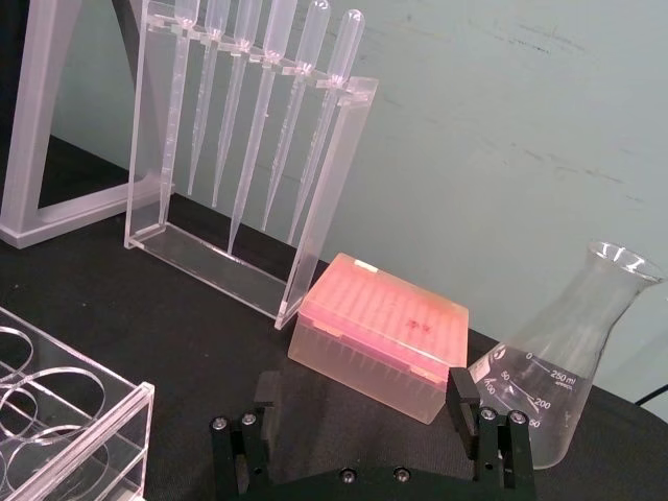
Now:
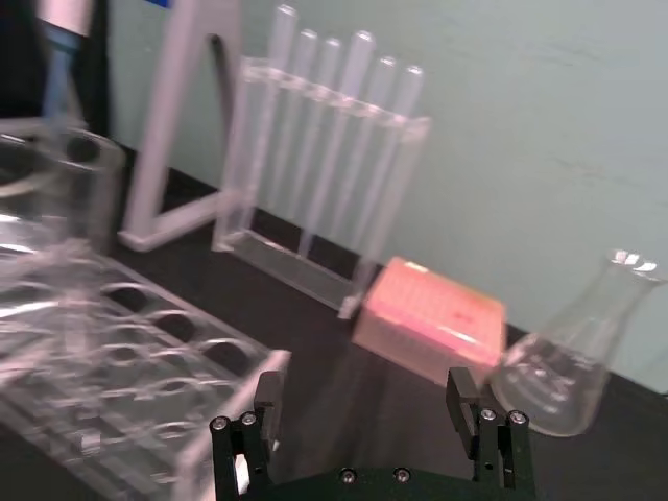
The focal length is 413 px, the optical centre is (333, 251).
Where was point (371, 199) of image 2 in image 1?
[307, 183]
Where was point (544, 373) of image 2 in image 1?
[516, 392]
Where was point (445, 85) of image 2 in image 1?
[403, 68]
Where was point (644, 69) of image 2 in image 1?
[611, 53]
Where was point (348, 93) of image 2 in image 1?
[273, 47]
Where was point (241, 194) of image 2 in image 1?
[154, 178]
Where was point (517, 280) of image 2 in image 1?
[481, 280]
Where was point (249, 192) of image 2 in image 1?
[164, 175]
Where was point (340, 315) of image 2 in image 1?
[276, 325]
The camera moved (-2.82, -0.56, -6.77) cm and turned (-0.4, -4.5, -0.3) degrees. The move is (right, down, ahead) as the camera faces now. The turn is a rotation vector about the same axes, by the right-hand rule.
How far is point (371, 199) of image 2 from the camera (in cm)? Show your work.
Same point in image 1: (307, 183)
Lens distortion: small
With the camera's turn undone = (307, 183) rotated by (0.4, 4.5, 0.3) degrees = (340, 180)
Shift in x = 340 - 371 = -31 px
Pixels from centre = 340 - 333 = 7 px
Depth = (focal length · move right - pixels from centre · move ahead) / shift = (413 · (-2.82) - 7 · (-6.77)) / (-31) = (-1164.66 - (-47.39)) / (-31) = -1117.27 / (-31) = 36.0 cm
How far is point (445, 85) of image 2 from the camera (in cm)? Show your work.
Same point in image 1: (403, 68)
Lens distortion: small
With the camera's turn undone = (403, 68) rotated by (0.4, 4.5, 0.3) degrees = (438, 62)
Shift in y = 62 - 85 = -23 px
Pixels from centre = 62 - 251 = -189 px
Depth = (focal length · move down - pixels from centre · move ahead) / shift = (413 · (-0.56) - (-189) · (-6.77)) / (-23) = (-231.28 - 1279.53) / (-23) = -1510.81 / (-23) = 65.7 cm
